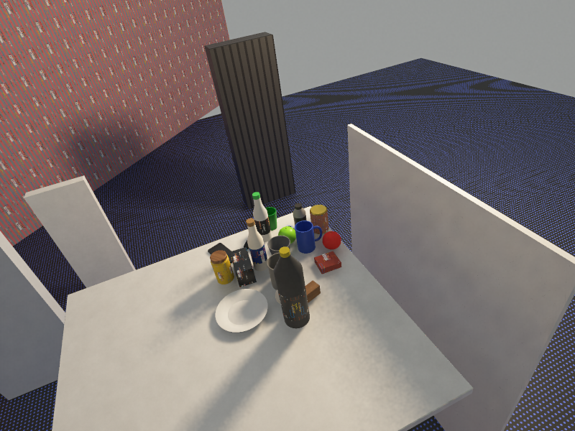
Measured from the camera, the plate at (241, 310) is 1.3 m away.
The distance from the camera to the point at (213, 249) exceeds that to the block at (312, 290) by 0.3 m.
From the lens, the box at (243, 267) is about 1.3 m away.
